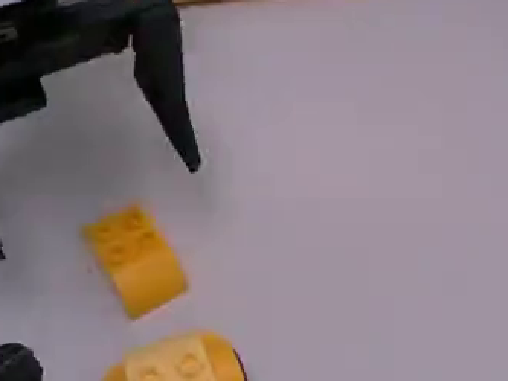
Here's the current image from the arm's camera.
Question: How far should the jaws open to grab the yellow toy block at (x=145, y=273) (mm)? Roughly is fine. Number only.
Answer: 31

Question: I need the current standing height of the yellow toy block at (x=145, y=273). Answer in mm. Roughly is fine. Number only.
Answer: 20

